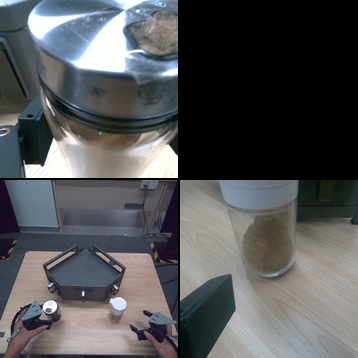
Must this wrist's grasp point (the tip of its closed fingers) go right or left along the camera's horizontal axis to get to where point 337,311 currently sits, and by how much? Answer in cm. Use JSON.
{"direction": "right", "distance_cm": 3.9}

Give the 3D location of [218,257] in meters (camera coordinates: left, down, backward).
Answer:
(0.064, -0.015, -0.221)

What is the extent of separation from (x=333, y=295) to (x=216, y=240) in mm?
182

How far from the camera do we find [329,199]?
0.655ft

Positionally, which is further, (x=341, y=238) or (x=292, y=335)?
(x=341, y=238)

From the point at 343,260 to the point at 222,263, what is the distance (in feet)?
0.499

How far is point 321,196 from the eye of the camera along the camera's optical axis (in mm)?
198

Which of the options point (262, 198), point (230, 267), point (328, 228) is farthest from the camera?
point (328, 228)

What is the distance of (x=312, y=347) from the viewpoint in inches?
5.04

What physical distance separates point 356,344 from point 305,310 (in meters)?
0.051

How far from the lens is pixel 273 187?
0.115m

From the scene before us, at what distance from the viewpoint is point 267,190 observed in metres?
0.115

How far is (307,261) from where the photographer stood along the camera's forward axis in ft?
0.654

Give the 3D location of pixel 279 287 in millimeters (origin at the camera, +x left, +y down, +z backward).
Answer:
(-12, 20, -175)

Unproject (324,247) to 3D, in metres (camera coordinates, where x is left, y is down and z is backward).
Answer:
(-0.077, -0.030, -0.215)

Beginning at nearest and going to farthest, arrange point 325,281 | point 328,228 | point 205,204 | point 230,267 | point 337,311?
point 337,311 < point 325,281 < point 230,267 < point 328,228 < point 205,204

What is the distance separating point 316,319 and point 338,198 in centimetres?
17.4

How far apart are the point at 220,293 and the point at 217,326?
0.015 meters

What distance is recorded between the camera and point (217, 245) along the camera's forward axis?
0.240 m

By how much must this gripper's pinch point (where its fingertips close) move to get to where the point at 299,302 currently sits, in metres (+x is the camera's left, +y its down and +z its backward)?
(-0.004, 0.027, -0.050)

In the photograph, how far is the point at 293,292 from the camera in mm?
169

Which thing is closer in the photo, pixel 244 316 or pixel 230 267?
pixel 244 316

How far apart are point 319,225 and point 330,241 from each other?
0.045 m

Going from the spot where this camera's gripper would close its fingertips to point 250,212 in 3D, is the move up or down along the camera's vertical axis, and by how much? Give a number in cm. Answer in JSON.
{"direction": "up", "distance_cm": 5.0}

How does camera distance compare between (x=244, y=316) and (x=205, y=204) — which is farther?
(x=205, y=204)

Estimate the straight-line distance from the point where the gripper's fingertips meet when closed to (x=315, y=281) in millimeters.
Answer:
70

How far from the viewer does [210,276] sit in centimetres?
19.7
